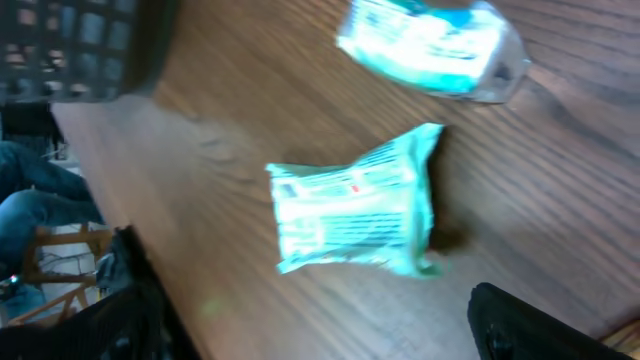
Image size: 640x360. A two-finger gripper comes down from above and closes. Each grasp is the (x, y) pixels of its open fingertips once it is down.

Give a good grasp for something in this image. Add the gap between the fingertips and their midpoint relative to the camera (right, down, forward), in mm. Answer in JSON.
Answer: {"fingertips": [[347, 149], [363, 271]], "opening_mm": 76, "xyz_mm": [24, 20, 201]}

